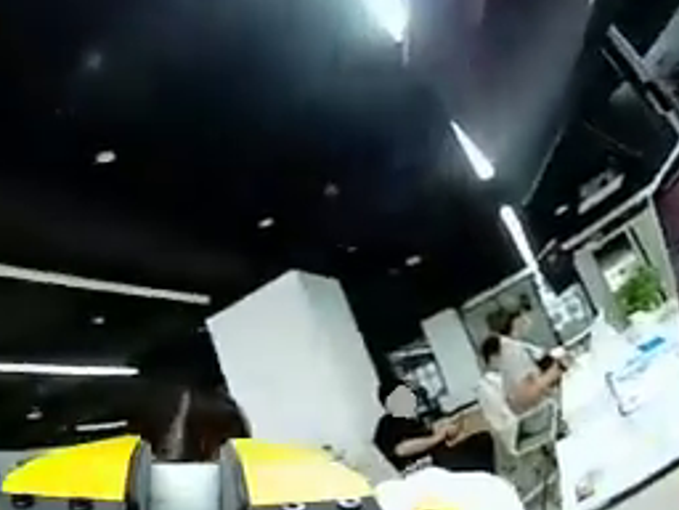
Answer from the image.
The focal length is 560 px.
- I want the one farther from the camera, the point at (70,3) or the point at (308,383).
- the point at (308,383)
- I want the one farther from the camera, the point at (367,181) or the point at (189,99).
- the point at (367,181)
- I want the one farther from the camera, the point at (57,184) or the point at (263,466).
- the point at (57,184)
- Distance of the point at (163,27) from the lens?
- ~2.46 m
